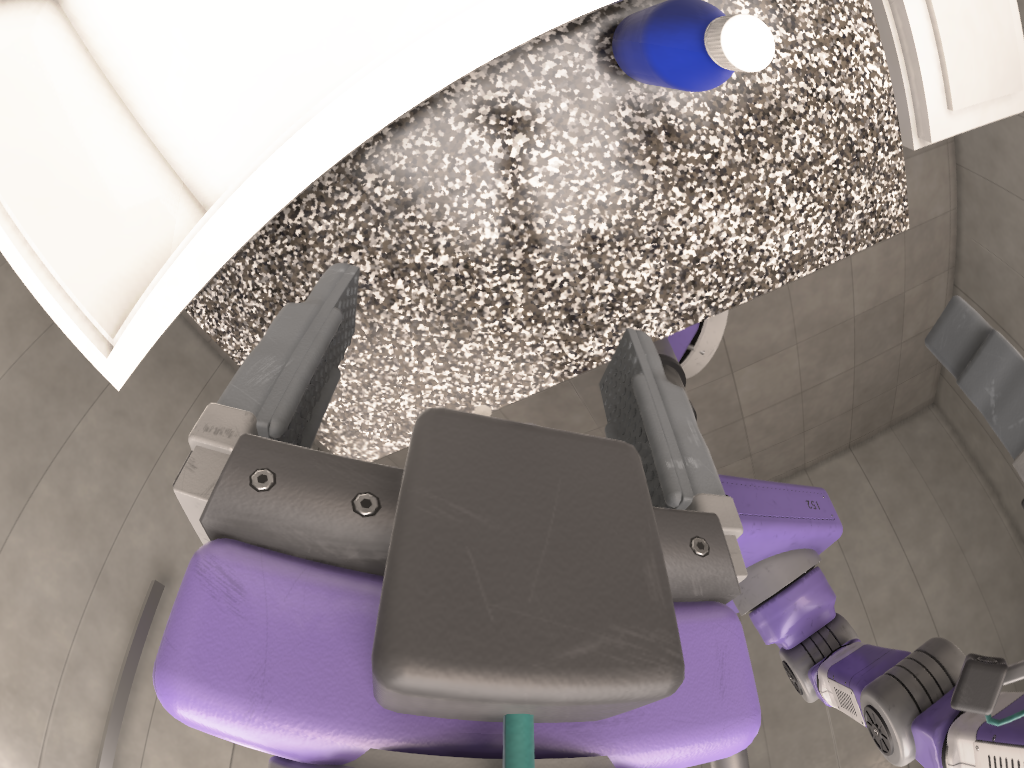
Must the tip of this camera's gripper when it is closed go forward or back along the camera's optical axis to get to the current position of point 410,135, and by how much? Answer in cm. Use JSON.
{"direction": "forward", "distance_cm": 18.7}

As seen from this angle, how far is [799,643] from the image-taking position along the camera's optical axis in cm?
48.2

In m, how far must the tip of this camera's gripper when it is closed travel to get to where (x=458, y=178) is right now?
0.274

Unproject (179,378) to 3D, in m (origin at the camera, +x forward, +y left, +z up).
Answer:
(1.346, 1.245, 0.021)

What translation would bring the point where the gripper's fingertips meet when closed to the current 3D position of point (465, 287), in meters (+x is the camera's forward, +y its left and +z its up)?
(0.288, 0.039, 0.078)

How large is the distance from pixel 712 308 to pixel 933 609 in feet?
6.970

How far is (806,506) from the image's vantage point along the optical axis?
0.538 m

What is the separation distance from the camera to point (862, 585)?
1.480 m

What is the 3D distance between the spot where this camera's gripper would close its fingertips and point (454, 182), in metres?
0.275

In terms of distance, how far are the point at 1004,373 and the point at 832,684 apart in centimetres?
47.6

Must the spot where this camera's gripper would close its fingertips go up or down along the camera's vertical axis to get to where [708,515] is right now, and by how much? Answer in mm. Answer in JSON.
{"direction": "down", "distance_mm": 47}

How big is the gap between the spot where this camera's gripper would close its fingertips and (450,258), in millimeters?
291

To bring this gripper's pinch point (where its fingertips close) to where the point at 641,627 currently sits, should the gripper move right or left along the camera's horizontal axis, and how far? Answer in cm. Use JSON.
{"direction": "right", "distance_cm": 2.2}

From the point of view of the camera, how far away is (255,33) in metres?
0.244

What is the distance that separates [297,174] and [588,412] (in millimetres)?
1665

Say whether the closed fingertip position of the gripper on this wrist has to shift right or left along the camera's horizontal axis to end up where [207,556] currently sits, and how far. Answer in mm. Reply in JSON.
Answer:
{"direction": "left", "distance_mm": 35}

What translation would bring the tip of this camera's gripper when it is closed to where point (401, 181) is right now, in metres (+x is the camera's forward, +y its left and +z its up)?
(0.214, 0.093, 0.166)

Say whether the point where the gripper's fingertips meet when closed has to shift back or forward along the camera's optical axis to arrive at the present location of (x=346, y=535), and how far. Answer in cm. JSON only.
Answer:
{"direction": "back", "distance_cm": 9.6}

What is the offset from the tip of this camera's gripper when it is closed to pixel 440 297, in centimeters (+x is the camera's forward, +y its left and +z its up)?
(29.6, 6.6, 7.0)

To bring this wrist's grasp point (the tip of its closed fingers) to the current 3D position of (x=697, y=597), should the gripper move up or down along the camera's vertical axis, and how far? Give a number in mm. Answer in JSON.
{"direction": "down", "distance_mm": 58}
